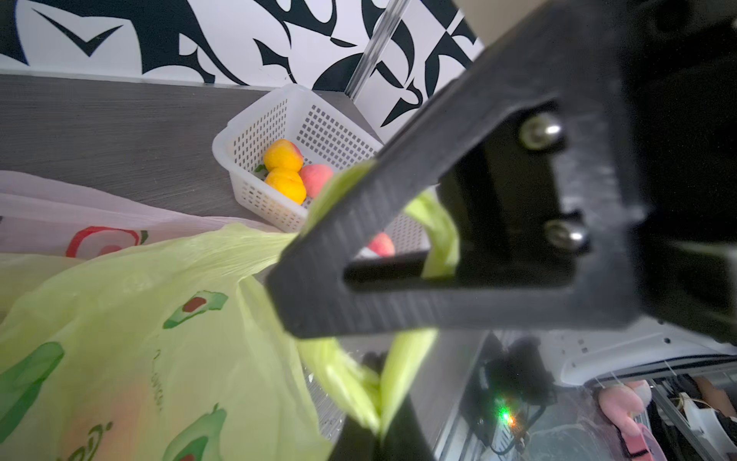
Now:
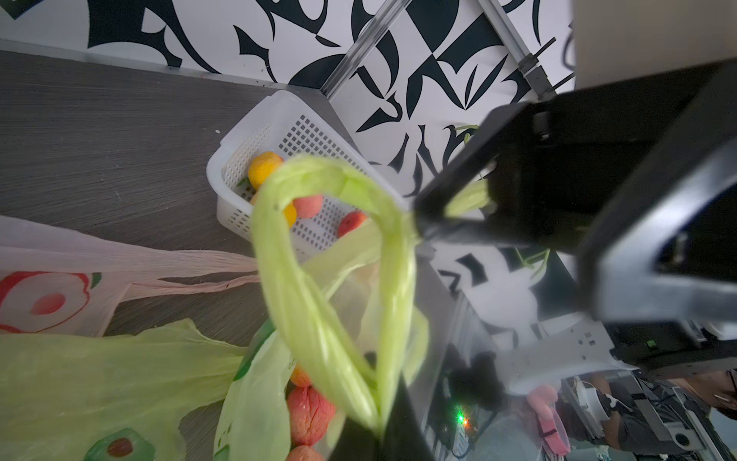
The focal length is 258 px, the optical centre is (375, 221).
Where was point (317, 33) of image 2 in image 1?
[331, 36]
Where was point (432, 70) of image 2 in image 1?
[448, 47]
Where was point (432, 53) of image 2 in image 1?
[446, 30]
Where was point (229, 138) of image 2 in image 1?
[235, 121]
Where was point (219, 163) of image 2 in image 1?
[225, 142]
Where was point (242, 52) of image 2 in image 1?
[265, 63]
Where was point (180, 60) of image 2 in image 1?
[213, 76]
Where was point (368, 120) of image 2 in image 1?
[390, 113]
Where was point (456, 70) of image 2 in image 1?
[473, 41]
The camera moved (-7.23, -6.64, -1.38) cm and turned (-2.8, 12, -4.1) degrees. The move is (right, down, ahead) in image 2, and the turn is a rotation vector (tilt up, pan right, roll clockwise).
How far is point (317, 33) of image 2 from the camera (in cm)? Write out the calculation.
Same point in image 1: (331, 36)
Lens distortion: small, but non-square pixels can throw off triangulation
Depth ≈ 60.6 cm
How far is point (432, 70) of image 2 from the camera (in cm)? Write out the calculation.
Same point in image 1: (448, 47)
Lens distortion: small, but non-square pixels can throw off triangulation
Depth ≈ 67.5 cm
